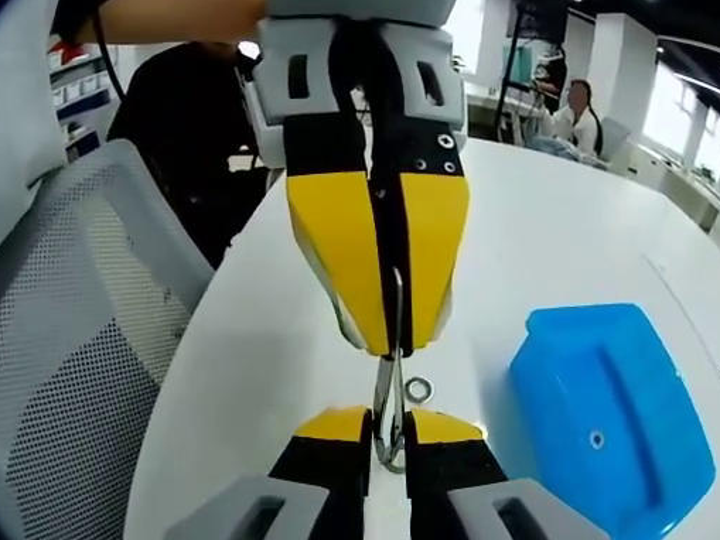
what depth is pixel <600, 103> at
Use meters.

Estimated at 2.452 meters.

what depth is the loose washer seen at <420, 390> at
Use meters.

Estimated at 0.180 meters.

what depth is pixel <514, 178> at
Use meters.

Estimated at 0.475 meters.

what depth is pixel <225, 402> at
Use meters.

Estimated at 0.168 meters.

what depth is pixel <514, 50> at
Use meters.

Estimated at 1.272 meters.

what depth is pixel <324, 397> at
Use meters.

Estimated at 0.176 meters.

